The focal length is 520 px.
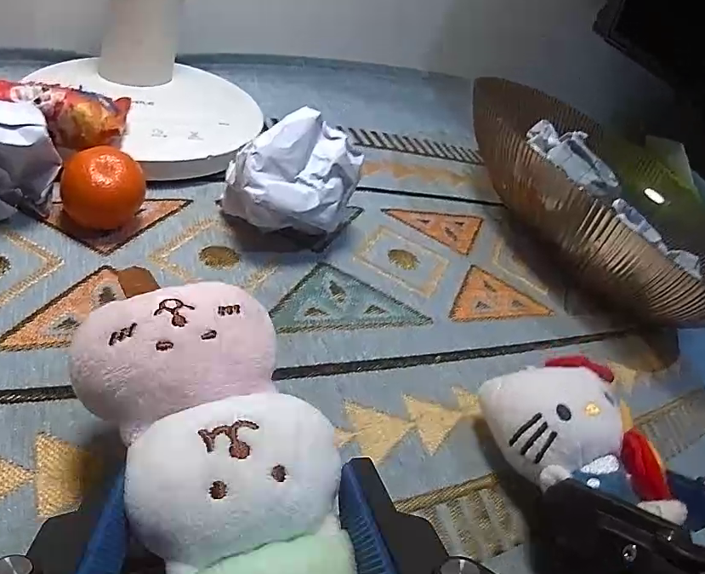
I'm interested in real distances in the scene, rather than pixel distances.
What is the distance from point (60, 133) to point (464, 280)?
219mm

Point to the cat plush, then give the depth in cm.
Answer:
[562, 424], 17.1 cm

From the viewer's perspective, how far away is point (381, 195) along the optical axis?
0.324 metres

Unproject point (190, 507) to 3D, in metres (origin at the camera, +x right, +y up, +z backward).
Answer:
(-0.031, -0.044, -0.093)

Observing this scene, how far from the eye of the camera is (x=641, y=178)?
1.481ft

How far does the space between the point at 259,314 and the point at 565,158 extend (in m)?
0.236

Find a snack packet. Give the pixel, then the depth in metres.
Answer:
(59,107), 0.202 metres

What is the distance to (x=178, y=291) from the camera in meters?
0.126

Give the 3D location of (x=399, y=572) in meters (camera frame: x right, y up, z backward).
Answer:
(0.010, -0.048, -0.080)

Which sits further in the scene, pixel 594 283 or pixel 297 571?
pixel 594 283

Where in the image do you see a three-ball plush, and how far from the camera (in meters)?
(222, 473), 0.098 meters

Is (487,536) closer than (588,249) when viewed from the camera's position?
Yes

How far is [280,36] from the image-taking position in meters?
0.396

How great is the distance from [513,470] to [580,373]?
0.154ft

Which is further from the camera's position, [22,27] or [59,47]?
[59,47]

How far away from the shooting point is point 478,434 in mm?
203

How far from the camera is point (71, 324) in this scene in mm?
167

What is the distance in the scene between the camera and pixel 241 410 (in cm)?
10.9

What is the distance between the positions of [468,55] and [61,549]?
524 mm

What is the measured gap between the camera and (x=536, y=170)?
0.934 ft
